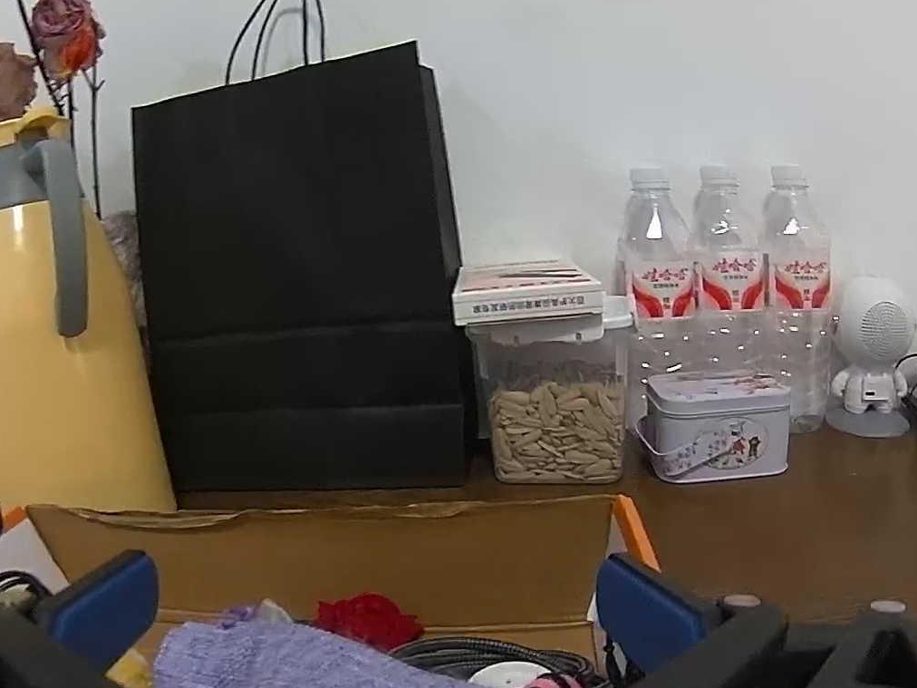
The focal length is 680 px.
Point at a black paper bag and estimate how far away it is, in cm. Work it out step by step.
Location: (294, 199)
Opposite edges: (284, 71), (322, 486)
Span in pixels = sqrt((322 - 284)^2 + (486 - 71)^2) = 417 px
Actual span: about 32.2 cm
Depth = focal length * actual span / span in pixels = 680 * 32.2 / 417 = 52.5 cm
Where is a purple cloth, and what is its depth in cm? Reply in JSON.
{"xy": [244, 682], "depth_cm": 19.6}
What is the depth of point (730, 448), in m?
0.430
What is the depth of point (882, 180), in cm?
46.1
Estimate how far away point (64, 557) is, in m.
0.356
